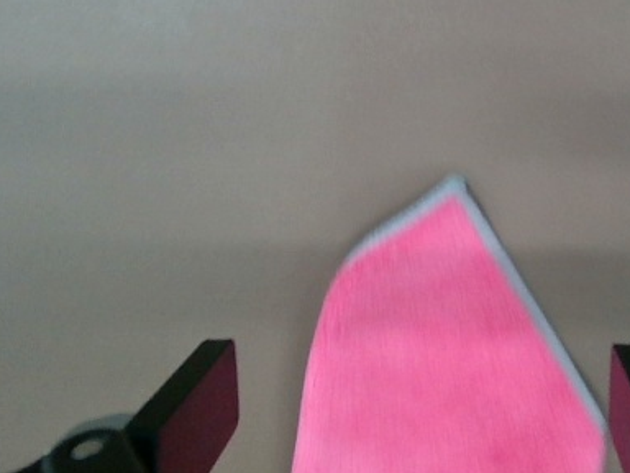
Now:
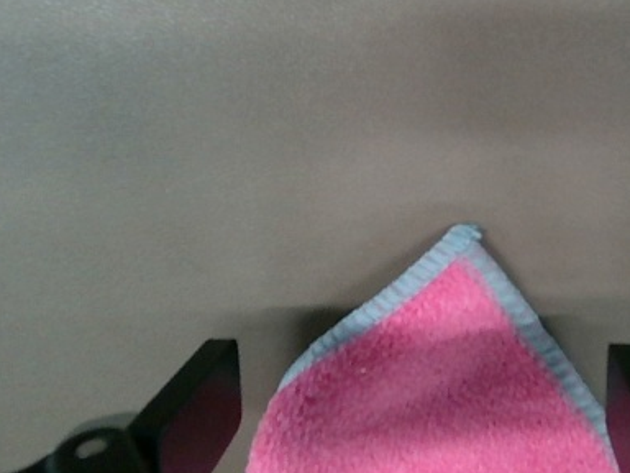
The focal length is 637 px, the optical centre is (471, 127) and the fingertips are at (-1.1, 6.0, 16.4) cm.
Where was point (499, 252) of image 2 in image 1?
[481, 201]
